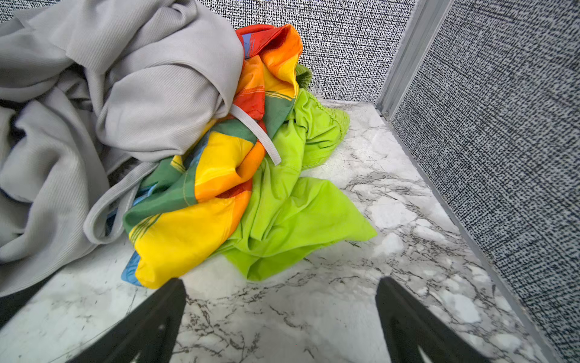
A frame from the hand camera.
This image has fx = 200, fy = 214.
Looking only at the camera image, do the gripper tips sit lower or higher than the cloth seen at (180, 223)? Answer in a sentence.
In the camera image, the gripper tips appear lower than the cloth seen at (180, 223).
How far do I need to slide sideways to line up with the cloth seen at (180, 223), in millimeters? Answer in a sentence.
The left/right gap between the gripper fingers and the cloth seen at (180, 223) measures 71 millimeters to the left.
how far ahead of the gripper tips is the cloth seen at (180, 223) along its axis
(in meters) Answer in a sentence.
In the pointing direction, the distance still to close between the jaws and the cloth seen at (180, 223) is 0.054 meters.
